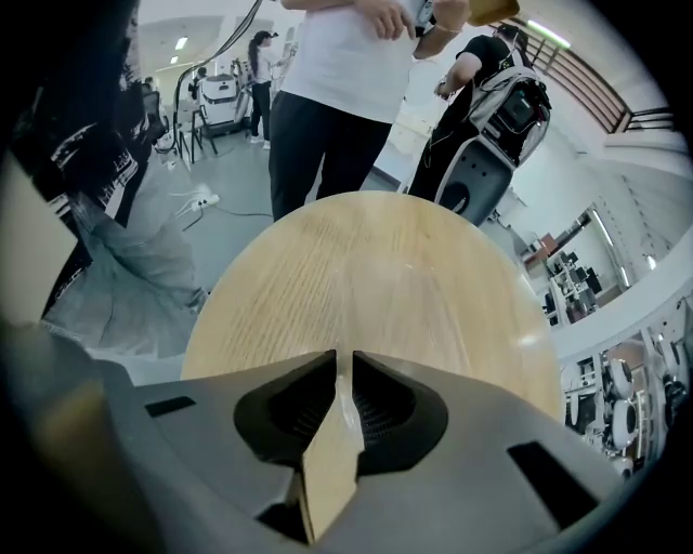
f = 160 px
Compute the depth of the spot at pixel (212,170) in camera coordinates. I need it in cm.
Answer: 122.3 centimetres
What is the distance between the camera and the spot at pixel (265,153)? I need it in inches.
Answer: 61.1 inches
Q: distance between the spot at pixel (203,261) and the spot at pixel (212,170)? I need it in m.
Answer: 1.174 metres
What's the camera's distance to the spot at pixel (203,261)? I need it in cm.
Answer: 82.0 centimetres
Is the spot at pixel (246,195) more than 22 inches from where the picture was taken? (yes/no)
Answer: yes
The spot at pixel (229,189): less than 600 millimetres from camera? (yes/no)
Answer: no
